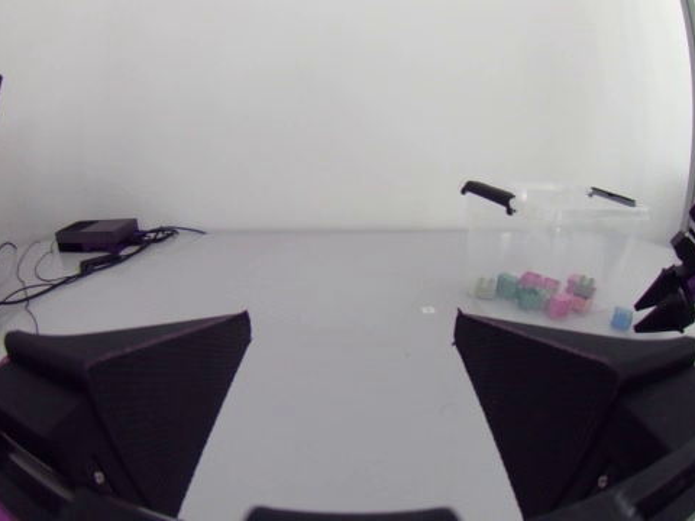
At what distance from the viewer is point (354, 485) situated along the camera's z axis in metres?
0.215

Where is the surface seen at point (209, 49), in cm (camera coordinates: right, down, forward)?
(-33.8, -50.1, 62.2)

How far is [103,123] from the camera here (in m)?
0.668

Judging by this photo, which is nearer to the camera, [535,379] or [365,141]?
[535,379]

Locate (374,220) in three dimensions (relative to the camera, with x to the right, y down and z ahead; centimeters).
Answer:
(6.7, -9.9, 80.9)

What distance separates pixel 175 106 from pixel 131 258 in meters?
0.387

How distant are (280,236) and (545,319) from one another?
23.34 inches

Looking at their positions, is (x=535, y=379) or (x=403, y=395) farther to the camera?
(x=403, y=395)

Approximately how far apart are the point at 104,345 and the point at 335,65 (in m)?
0.763

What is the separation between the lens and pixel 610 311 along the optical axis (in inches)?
16.16

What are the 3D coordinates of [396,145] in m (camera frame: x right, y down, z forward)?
(0.115, -0.271, 0.736)

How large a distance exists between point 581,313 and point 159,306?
2.169 ft

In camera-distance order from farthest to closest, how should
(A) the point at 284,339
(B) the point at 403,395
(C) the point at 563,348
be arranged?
(A) the point at 284,339
(B) the point at 403,395
(C) the point at 563,348

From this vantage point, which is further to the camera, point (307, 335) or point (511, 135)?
point (511, 135)

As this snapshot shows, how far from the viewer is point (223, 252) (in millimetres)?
674

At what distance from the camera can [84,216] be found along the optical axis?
0.766m

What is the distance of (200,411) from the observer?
7.3cm

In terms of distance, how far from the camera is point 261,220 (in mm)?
799

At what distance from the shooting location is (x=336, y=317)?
0.451 metres

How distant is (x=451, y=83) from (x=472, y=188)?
1.422ft

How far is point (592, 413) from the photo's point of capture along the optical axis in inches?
1.72

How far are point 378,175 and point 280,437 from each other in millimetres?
636

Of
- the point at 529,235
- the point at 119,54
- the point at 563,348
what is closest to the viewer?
the point at 563,348
